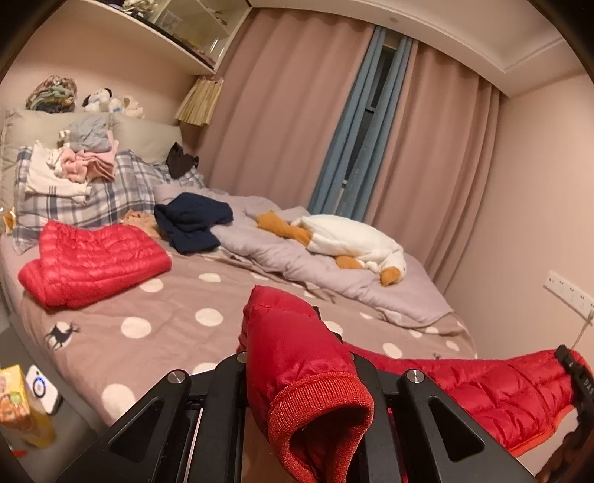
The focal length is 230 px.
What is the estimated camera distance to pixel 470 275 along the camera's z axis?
1336mm

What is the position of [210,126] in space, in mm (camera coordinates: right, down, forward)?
(-701, -1055, 1566)

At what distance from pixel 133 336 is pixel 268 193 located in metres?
1.45

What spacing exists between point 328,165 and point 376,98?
70.8cm

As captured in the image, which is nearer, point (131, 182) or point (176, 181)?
point (131, 182)

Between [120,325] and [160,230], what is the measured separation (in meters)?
0.56

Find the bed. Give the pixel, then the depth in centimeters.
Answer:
[178,327], 44.9 centimeters

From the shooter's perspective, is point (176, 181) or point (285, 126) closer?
point (176, 181)

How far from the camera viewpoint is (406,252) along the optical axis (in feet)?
5.18

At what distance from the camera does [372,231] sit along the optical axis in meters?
1.07

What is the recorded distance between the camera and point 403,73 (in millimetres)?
1178

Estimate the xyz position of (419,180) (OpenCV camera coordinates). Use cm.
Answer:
(88.4, -53.7, 141.8)

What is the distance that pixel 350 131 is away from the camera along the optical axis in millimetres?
1421

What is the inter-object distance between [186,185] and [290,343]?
1435 mm

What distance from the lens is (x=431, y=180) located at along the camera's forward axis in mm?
1398

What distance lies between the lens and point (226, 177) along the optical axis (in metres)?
1.67

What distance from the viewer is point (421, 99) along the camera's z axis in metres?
1.22

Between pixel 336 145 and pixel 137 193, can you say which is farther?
pixel 336 145
